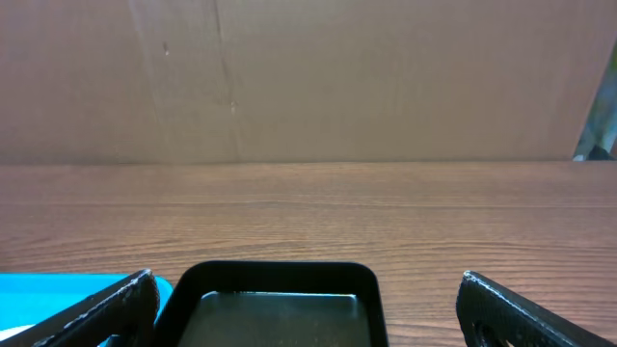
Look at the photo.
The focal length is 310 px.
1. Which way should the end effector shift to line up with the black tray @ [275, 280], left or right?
left
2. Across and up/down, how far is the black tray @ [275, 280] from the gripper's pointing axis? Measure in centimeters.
Shift 3.3 cm to the left and 16.4 cm down.
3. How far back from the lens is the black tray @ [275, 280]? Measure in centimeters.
Maybe 32.2 cm.
